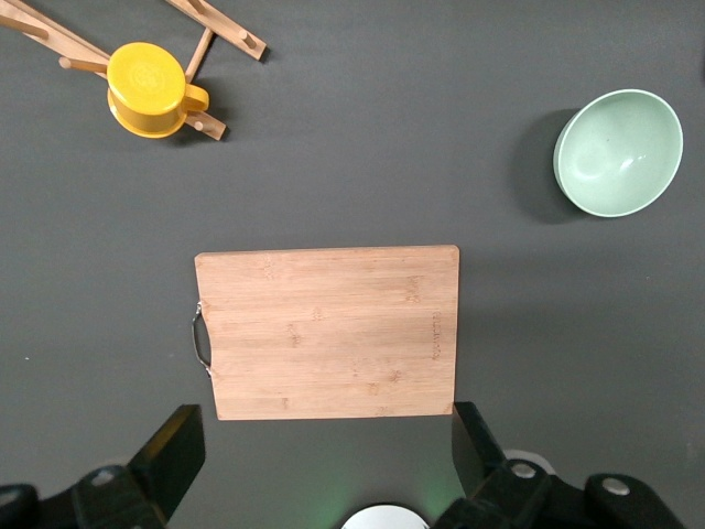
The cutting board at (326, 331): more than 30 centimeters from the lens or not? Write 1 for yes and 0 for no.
1
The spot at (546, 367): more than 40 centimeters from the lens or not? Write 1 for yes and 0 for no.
1
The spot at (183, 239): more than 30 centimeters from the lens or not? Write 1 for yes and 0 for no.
1
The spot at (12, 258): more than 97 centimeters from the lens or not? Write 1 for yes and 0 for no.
0
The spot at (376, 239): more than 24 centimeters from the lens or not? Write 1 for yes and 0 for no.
1
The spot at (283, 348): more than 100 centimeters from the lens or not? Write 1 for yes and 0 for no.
0
